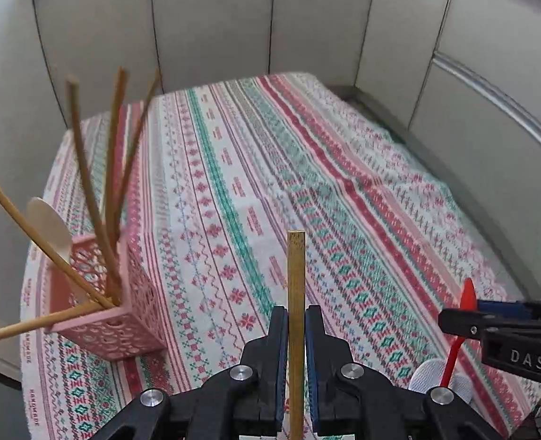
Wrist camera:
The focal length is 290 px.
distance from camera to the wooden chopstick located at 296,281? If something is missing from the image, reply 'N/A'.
4.3 in
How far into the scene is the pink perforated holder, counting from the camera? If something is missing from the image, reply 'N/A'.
6.7 in
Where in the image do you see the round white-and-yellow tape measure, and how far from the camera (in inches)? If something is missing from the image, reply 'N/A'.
N/A
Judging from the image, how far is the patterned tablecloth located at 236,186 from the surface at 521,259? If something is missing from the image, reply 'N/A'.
31.0 in
